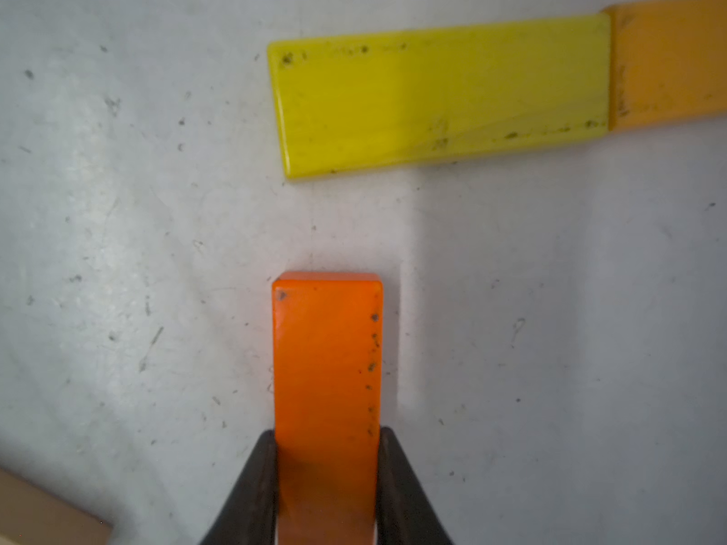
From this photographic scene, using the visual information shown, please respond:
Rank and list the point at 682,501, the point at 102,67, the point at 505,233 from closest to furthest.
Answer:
the point at 102,67 → the point at 505,233 → the point at 682,501

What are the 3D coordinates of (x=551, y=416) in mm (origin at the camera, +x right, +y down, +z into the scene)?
(68, 50, 122)

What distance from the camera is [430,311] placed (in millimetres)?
102

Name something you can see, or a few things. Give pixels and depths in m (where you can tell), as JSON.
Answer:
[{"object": "table", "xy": [43, 189], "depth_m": 0.069}, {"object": "orange block", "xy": [327, 349], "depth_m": 0.078}, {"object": "yellow block", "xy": [439, 94], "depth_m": 0.078}, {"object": "amber block", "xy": [695, 61]}]

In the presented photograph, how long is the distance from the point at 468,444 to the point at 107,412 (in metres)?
0.119

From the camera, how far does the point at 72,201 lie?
0.071 m

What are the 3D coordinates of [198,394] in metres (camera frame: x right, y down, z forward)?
(-0.050, 0.035, 0.087)

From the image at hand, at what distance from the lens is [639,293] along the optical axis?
12.2cm

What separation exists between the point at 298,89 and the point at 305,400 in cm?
7.1

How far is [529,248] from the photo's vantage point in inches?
4.24

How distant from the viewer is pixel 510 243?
10.6 centimetres

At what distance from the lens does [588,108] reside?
89 mm

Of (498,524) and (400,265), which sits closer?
(400,265)

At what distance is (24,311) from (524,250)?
14.8 centimetres

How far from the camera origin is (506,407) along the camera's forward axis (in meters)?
0.116

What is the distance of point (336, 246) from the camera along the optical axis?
3.58 inches

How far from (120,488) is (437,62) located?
143 mm

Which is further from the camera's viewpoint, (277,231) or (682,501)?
(682,501)
